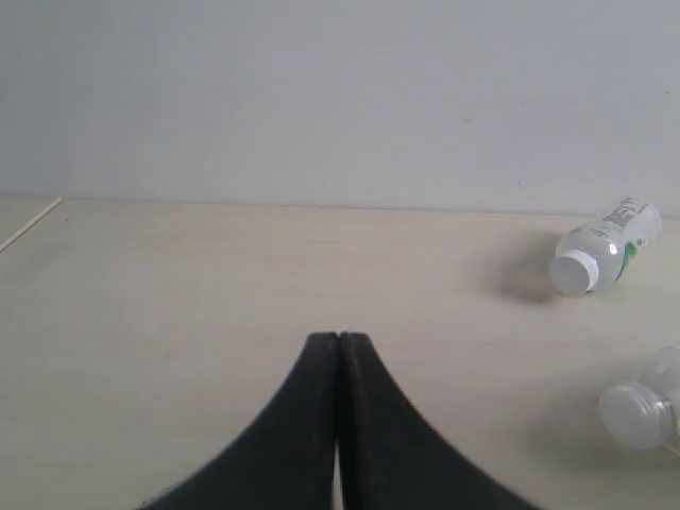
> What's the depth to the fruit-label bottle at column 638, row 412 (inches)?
Roughly 12.9 inches from the viewpoint.
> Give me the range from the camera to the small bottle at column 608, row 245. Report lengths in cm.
The small bottle at column 608, row 245 sits about 50.1 centimeters away.
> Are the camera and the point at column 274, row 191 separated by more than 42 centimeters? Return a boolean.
true
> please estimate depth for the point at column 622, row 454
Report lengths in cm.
That's 35.6 centimeters.
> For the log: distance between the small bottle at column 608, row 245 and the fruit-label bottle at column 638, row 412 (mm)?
Just about 212 millimeters.
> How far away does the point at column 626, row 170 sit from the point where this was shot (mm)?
Maybe 674 millimeters.
